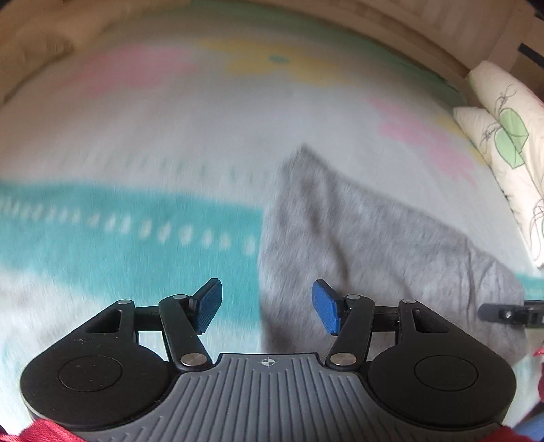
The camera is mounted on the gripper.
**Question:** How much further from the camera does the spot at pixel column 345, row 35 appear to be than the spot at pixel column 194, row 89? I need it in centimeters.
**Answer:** 45.1 centimeters

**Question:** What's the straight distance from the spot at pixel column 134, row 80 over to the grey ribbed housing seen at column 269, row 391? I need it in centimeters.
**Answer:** 46.9 centimeters

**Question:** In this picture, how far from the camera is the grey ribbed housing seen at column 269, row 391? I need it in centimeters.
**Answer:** 5.3 centimeters

